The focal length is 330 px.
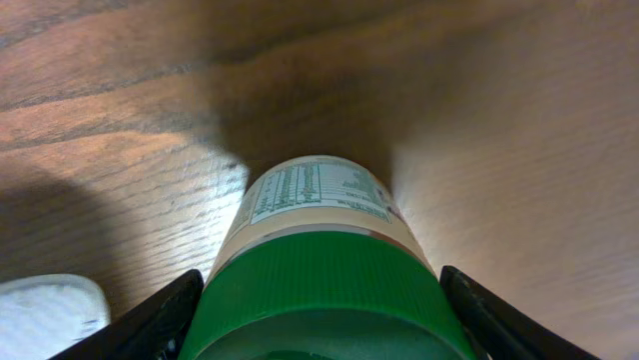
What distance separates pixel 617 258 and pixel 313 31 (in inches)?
6.94

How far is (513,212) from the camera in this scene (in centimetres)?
14.4

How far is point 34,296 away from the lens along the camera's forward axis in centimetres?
14.2

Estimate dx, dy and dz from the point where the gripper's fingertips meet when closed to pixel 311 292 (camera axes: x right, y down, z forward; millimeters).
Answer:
(-1, -13, -32)

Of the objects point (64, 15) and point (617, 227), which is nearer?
point (64, 15)

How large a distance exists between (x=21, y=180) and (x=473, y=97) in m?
0.187

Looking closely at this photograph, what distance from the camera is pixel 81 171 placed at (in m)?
0.132

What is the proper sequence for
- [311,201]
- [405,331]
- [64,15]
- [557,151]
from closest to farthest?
[405,331], [311,201], [64,15], [557,151]

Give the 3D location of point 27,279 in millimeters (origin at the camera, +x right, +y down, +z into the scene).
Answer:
(-134, 47, 148)

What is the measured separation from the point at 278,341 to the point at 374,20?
0.106m

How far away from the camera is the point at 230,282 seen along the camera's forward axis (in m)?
0.072

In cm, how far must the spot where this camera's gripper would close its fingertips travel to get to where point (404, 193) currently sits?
6.5

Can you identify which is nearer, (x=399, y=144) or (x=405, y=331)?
(x=405, y=331)

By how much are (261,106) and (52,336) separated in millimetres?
141

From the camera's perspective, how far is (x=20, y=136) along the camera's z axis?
0.416 feet

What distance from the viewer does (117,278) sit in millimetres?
151

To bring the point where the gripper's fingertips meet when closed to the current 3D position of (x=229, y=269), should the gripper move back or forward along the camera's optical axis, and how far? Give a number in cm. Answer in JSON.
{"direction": "back", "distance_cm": 1.8}

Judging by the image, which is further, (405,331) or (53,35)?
(53,35)

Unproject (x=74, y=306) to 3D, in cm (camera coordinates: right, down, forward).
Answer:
(-10.8, 5.7, 14.3)

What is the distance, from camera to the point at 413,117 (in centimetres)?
12.8

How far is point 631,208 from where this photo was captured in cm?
14.5

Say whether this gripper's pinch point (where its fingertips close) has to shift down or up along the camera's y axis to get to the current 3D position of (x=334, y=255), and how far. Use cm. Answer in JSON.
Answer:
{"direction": "up", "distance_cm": 1.8}

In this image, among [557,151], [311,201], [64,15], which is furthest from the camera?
[557,151]

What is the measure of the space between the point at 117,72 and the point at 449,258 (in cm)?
16.0

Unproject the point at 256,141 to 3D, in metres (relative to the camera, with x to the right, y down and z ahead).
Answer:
(-0.024, -0.015, 0.130)

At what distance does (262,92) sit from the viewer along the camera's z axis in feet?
0.404
